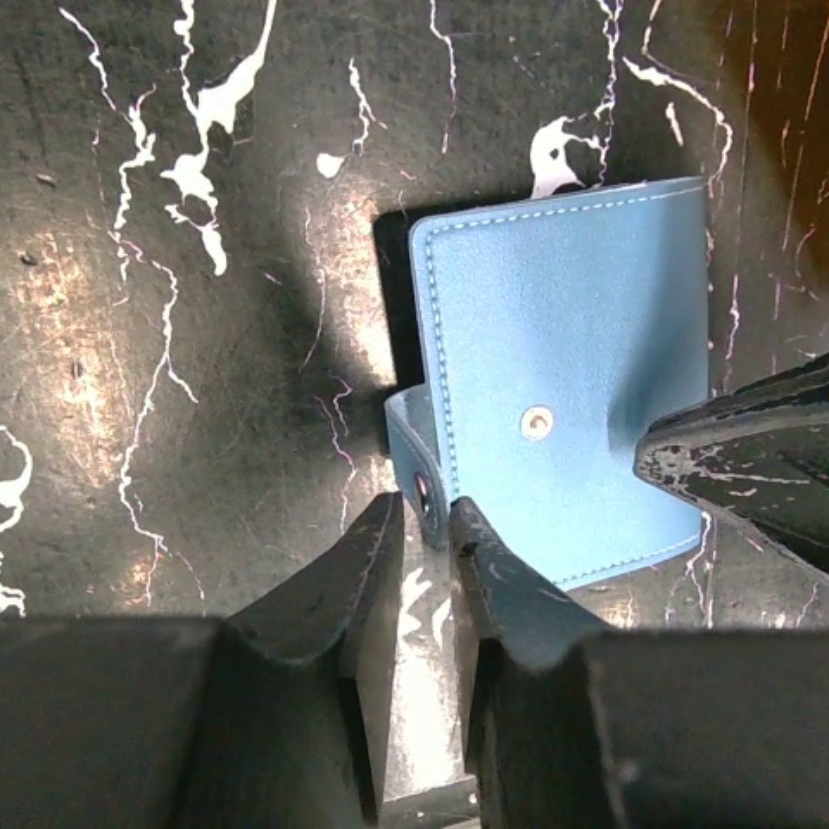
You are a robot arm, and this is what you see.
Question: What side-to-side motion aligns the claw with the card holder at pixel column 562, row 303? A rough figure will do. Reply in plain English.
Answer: 32 millimeters to the right to line up with the card holder.

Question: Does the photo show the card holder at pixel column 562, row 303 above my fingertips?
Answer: Yes.

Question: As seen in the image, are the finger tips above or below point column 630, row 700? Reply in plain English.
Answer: The finger tips appear above point column 630, row 700 in the image.

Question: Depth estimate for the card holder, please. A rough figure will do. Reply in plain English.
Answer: That's 155 millimeters.

